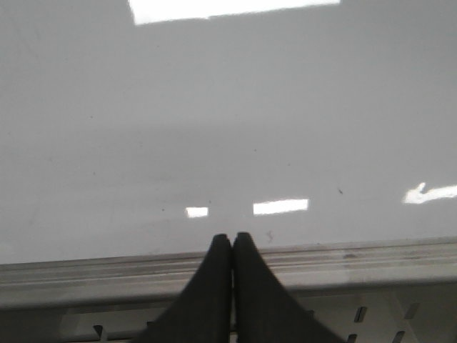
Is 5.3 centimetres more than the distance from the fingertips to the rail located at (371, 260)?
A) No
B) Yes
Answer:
A
